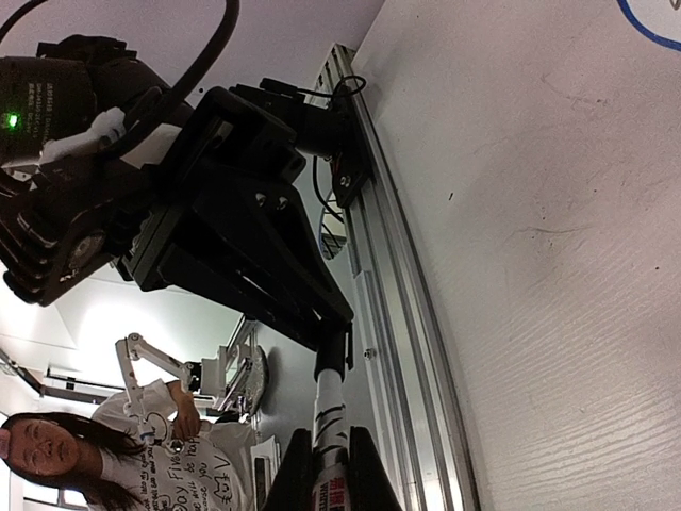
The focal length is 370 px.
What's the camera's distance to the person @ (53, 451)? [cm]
It's roughly 59.6 centimetres from the lens.
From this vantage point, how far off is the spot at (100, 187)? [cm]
About 8.6 centimetres from the camera.
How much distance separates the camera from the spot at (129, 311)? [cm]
The depth is 169.1 centimetres.
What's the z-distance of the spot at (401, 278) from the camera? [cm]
Looks like 31.4 centimetres.
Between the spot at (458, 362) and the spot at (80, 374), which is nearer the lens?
Should be the spot at (458, 362).
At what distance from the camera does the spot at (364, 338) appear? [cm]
Somewhere near 34.4 centimetres.
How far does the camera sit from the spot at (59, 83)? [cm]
The spot at (59, 83) sits about 12.7 centimetres away.
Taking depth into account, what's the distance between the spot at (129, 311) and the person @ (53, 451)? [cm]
My estimate is 118.2 centimetres.
